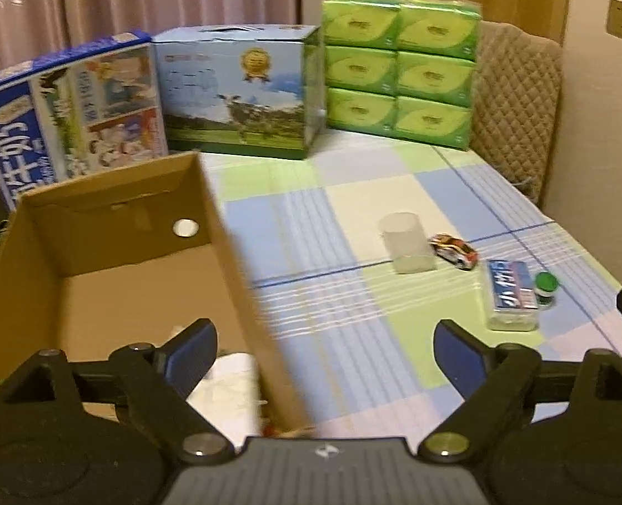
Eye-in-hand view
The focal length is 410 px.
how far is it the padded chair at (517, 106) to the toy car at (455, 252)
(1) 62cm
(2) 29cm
1
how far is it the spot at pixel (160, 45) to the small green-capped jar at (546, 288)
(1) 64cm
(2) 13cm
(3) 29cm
1
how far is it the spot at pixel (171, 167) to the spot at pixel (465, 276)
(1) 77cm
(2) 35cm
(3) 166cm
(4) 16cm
2
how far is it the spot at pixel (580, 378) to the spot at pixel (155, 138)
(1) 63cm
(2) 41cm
1
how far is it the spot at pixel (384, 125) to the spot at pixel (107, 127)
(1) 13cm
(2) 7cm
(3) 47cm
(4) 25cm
3
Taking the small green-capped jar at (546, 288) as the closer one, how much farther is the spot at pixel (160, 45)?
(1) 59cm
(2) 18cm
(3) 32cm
2
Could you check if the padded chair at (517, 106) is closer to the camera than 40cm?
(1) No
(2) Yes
1
